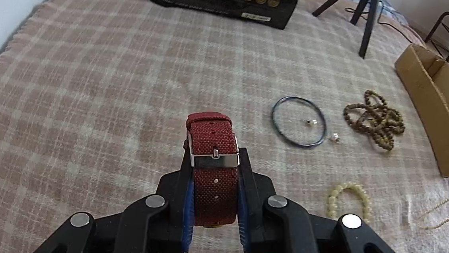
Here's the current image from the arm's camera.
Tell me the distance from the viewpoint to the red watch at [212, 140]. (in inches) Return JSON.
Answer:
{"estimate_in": 4.3}
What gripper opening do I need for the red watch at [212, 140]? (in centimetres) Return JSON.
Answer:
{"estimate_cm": 1.8}
